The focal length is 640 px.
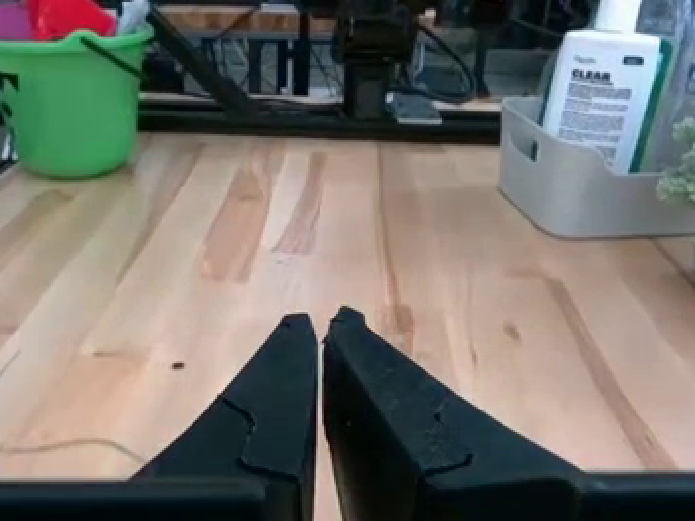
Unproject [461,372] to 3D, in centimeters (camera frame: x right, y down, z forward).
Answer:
(6.3, 6.3, 38.0)

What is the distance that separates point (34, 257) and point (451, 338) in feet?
1.004

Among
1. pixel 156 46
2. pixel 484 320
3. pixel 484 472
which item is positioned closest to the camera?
pixel 484 472

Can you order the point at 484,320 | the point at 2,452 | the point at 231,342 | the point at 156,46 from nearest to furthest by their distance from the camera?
the point at 2,452, the point at 231,342, the point at 484,320, the point at 156,46

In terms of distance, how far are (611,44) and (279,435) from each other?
1.642 ft

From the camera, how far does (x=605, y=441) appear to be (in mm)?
341

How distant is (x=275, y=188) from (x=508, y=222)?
0.684 feet

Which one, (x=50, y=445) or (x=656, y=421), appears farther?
(x=656, y=421)

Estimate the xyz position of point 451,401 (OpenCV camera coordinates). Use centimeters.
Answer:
(1.2, 1.6, 7.6)

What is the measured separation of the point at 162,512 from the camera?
34mm

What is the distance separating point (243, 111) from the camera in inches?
28.77

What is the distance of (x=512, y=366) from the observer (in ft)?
1.269

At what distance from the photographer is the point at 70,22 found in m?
0.554

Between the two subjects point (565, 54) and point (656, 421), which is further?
point (565, 54)

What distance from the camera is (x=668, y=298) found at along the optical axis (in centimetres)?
46.2

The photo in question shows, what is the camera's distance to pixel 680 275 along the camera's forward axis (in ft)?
1.618

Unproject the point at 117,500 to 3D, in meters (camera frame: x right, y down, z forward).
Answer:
(-0.013, 0.013, 0.034)

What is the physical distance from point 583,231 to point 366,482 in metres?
0.491

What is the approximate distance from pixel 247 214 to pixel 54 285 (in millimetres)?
177

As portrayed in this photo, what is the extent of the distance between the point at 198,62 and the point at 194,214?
0.231 m

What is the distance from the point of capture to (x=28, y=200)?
1.791 feet

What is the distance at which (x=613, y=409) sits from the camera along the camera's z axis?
36.2 centimetres
